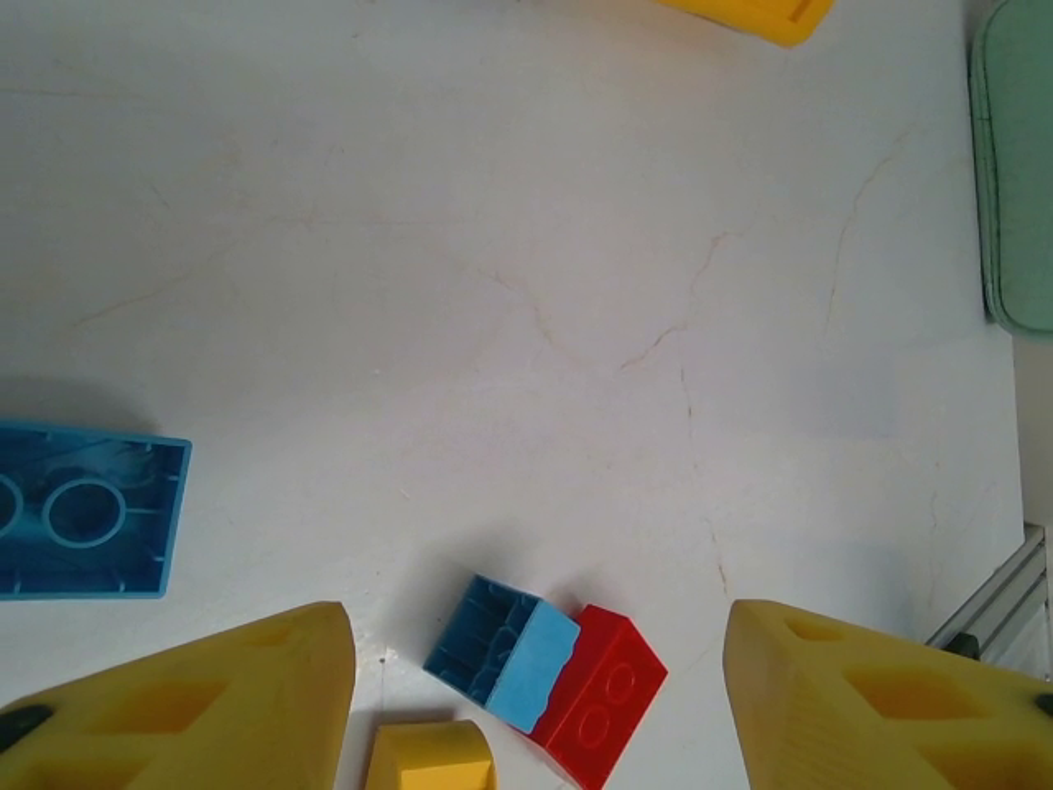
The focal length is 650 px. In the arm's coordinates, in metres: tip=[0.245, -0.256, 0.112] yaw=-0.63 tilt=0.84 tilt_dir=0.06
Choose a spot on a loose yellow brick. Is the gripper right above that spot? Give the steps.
Loose yellow brick: pixel (430, 762)
Going straight down, the gripper lands at: (296, 545)
Offset right in the picture ≈ 0.030 m
Offset up in the picture ≈ -0.060 m
Picture right, in the arm's axes = (cos(yaw), sin(yaw)) = (cos(-0.63), sin(-0.63)) = (0.808, -0.589)
Picture up, in the arm's axes = (-sin(yaw), cos(yaw)) = (0.589, 0.808)
Move = offset right · picture right + offset up · picture up = 0.030 · (0.808, -0.589) + (-0.060) · (0.589, 0.808) = (-0.011, -0.066) m
Goal = tip + move = (0.245, -0.256) + (-0.011, -0.066) = (0.234, -0.322) m
Length of the move = √((-0.011)² + (-0.066)²) = 0.067 m
Lined up (within 0.02 m)? 0.067 ≥ 0.02, so no
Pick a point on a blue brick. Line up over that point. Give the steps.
Blue brick: pixel (502, 650)
Going straight down, the gripper lands at: (296, 545)
Offset right in the picture ≈ 0.053 m
Offset up in the picture ≈ -0.035 m
Picture right, in the arm's axes = (cos(yaw), sin(yaw)) = (cos(-0.63), sin(-0.63)) = (0.808, -0.589)
Picture up, in the arm's axes = (-sin(yaw), cos(yaw)) = (0.589, 0.808)
Move = offset right · picture right + offset up · picture up = 0.053 · (0.808, -0.589) + (-0.035) · (0.589, 0.808) = (0.022, -0.059) m
Goal = tip + move = (0.245, -0.256) + (0.022, -0.059) = (0.267, -0.315) m
Length of the move = √(0.022² + (-0.059)²) = 0.063 m
Lined up already (within 0.02 m)? 0.063 ≥ 0.02, so no
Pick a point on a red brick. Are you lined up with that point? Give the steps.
Red brick: pixel (607, 700)
Going straight down, the gripper lands at: (296, 545)
Offset right in the picture ≈ 0.092 m
Offset up in the picture ≈ -0.059 m
Picture right, in the arm's axes = (cos(yaw), sin(yaw)) = (cos(-0.63), sin(-0.63)) = (0.808, -0.589)
Picture up, in the arm's axes = (-sin(yaw), cos(yaw)) = (0.589, 0.808)
Move = offset right · picture right + offset up · picture up = 0.092 · (0.808, -0.589) + (-0.059) · (0.589, 0.808) = (0.040, -0.102) m
Goal = tip + move = (0.245, -0.256) + (0.040, -0.102) = (0.285, -0.358) m
Length of the move = √(0.040² + (-0.102)²) = 0.110 m
Lined up (within 0.02 m)? 0.110 ≥ 0.02, so no
